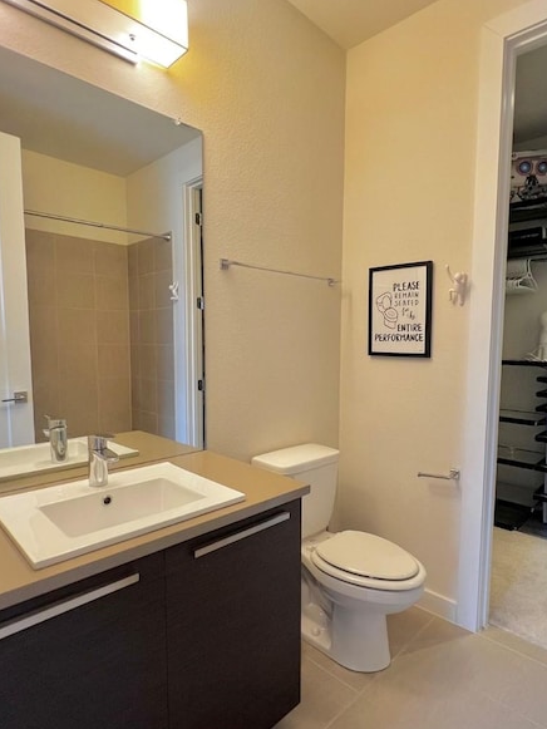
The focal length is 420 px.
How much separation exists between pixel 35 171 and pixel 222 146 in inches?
27.1

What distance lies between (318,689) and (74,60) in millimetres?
2261

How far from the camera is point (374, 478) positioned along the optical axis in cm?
214

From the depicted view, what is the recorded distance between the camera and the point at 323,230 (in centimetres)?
213

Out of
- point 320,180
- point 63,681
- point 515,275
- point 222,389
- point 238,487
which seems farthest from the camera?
point 515,275

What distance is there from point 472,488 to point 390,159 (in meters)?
1.58

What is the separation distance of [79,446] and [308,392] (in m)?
1.06

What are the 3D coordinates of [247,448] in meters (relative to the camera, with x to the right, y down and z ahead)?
(-0.10, 0.38, 1.88)

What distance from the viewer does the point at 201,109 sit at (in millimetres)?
1643

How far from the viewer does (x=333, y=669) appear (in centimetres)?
161

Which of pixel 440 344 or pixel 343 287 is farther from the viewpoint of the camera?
pixel 343 287

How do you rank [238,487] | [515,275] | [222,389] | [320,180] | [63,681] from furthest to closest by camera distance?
[515,275], [320,180], [222,389], [238,487], [63,681]

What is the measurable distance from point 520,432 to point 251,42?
9.62 ft

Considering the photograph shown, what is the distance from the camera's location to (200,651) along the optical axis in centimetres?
106

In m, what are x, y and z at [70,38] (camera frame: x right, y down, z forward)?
(-0.59, -0.97, 1.36)

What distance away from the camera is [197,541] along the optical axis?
1050 mm

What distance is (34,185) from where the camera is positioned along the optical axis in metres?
1.34

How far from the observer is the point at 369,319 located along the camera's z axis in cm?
212

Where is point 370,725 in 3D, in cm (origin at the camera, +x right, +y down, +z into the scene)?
(33, 121, 135)

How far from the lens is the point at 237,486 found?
4.32 feet

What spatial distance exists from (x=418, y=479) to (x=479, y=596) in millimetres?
554

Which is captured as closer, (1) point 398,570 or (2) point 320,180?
(1) point 398,570

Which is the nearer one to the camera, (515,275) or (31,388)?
(31,388)
